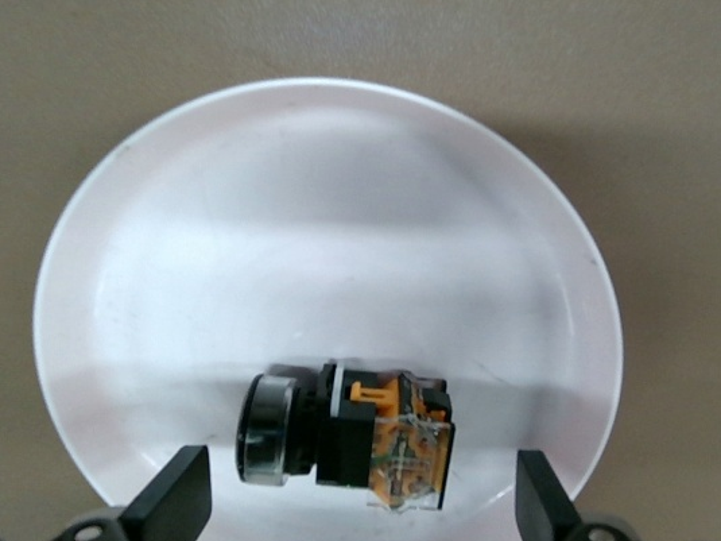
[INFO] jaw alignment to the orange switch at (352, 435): Left 0 centimeters / up 1 centimeter
